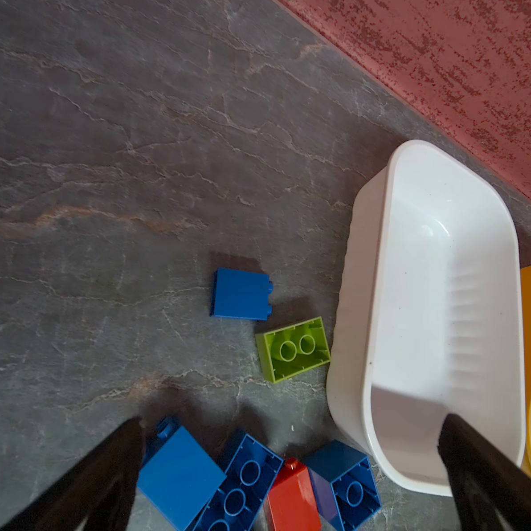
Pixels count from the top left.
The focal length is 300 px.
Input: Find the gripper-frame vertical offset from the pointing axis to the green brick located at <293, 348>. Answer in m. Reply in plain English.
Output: The TCP, moving up or down in the gripper frame to center on the green brick located at <293, 348>, needs to go 0.061 m down.
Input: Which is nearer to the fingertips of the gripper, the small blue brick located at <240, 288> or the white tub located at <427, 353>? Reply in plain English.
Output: The small blue brick — that one's closer.
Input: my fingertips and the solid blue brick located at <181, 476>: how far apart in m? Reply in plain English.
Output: 0.106 m.
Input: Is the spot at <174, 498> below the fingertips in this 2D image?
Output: Yes.
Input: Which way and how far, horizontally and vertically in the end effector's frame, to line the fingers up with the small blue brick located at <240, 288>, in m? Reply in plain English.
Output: You'd move 0.034 m to the left and 0.024 m down.
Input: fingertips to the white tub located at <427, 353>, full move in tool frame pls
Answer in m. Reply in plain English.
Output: In the gripper's frame, the offset from the fingertips to the white tub located at <427, 353> is 0.135 m to the right, 0.120 m down and 0.163 m forward.
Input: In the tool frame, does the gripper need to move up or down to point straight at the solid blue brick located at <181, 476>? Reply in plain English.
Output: It's down in the gripper's frame.
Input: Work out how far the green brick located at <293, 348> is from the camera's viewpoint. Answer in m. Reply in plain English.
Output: It's about 0.216 m away.
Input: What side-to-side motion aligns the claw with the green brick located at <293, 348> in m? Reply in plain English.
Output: Looks like 0.003 m to the right.
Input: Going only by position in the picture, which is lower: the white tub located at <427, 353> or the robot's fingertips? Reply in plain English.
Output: The robot's fingertips are lower in the picture.
